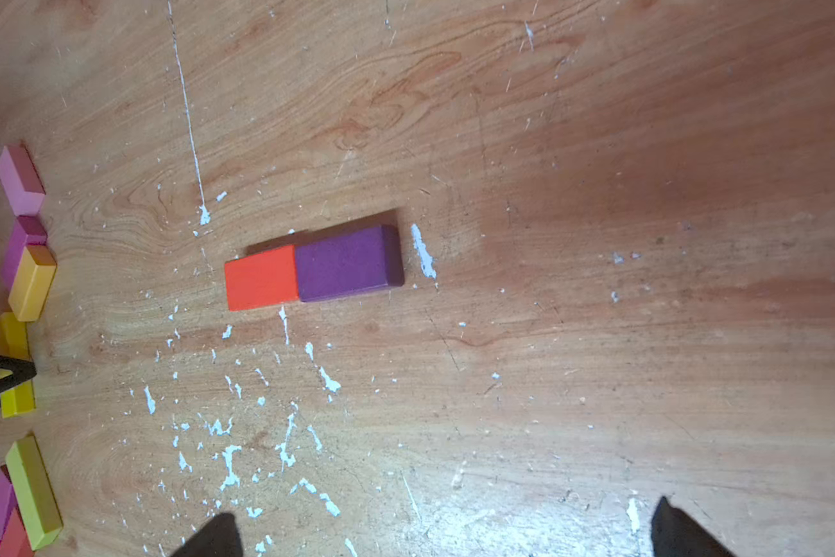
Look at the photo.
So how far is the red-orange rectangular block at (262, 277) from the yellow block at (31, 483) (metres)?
0.344 metres or so.
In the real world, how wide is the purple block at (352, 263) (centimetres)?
I'd put it at 2.8 centimetres.
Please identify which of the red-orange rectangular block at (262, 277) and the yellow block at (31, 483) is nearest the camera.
The red-orange rectangular block, it seems.
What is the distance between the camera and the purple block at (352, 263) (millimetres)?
220 millimetres from the camera.
